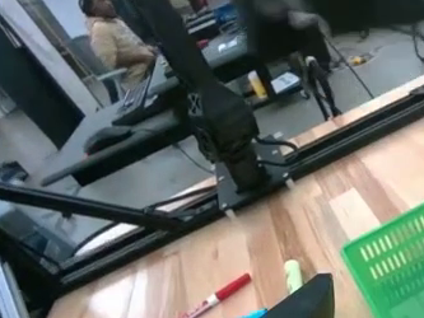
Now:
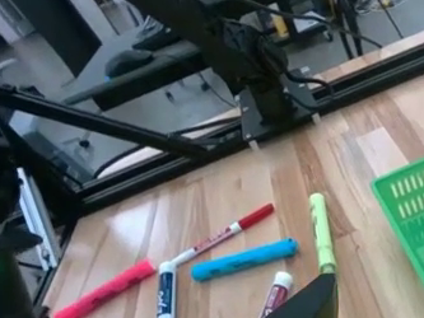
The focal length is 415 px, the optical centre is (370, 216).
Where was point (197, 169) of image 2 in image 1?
[175, 241]
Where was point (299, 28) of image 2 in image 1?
[277, 89]
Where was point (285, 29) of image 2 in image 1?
[264, 91]
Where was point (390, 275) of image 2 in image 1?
out of view
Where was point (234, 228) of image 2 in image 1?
[212, 300]
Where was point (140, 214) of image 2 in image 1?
[118, 291]
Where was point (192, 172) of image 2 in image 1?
[170, 244]
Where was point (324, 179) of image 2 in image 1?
[299, 245]
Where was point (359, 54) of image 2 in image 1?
[333, 112]
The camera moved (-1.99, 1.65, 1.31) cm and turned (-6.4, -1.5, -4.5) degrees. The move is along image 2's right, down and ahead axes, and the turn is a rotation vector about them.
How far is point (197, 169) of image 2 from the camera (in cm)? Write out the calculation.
Same point in image 1: (175, 241)
Lens distortion: small
With the camera's turn undone = (175, 241) rotated by (6.4, 1.5, 4.5) degrees = (188, 180)
Shift in y = 180 - 169 = 11 px
Pixels from centre = 180 - 216 = -36 px
Depth = (focal length · move down - pixels from centre · move ahead) / shift = (415 · 1.65 - (-36) · 1.31) / 11 = (684.75 - (-47.16)) / 11 = 731.91 / 11 = 66.5 cm
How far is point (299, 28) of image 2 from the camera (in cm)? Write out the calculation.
Same point in image 1: (277, 89)
Lens distortion: small
With the camera's turn undone = (277, 89) rotated by (6.4, 1.5, 4.5) degrees = (297, 30)
Shift in x = 297 - 299 = -2 px, too small to triangulate
Depth by eye ≈ 335.9 cm
